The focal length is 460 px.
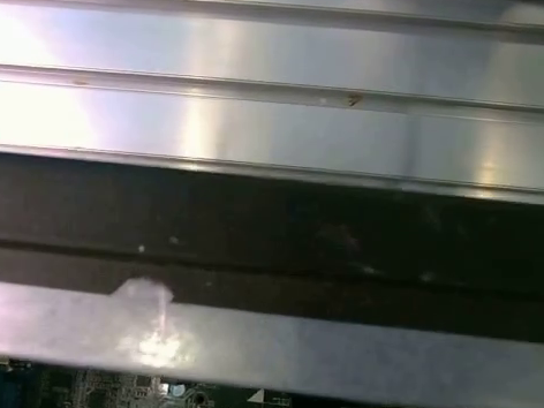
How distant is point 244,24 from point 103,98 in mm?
79

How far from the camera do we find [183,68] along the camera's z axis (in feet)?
0.76

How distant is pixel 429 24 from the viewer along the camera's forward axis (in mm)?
225

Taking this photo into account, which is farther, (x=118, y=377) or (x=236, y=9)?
(x=236, y=9)

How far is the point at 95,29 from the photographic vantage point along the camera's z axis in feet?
0.77

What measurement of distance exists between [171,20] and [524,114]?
0.18m

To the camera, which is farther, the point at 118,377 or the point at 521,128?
the point at 521,128

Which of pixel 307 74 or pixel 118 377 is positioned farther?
pixel 307 74

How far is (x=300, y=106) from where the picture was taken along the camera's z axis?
228 mm

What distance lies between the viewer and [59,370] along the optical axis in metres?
0.19

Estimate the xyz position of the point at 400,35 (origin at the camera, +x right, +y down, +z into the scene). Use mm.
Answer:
(63, -83, 226)

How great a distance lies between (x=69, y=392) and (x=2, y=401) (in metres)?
0.03

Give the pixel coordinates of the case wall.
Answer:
(289, 246)

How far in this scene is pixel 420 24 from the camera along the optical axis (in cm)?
22.6

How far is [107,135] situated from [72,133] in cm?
1.7

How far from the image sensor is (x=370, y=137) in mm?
224

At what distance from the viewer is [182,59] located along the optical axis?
23.1 cm

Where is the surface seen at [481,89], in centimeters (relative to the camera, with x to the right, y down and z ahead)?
(10.2, -5.6, 22.0)
